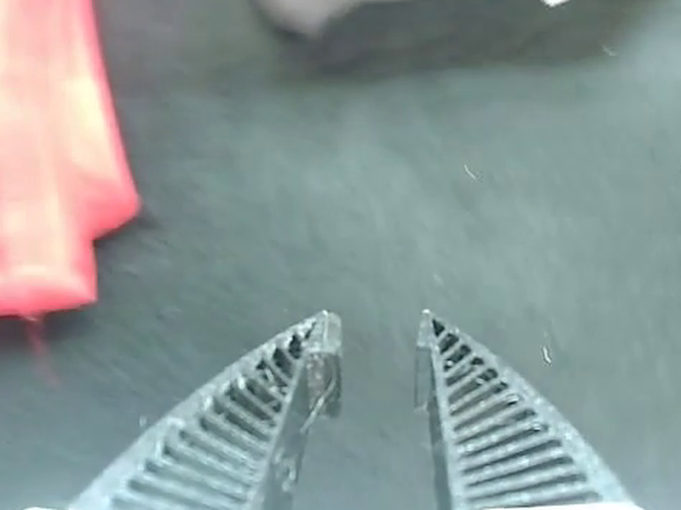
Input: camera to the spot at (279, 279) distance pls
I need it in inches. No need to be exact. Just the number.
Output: 8
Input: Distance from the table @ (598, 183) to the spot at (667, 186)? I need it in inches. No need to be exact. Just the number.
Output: 1
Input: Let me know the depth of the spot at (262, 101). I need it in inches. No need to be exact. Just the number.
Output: 8
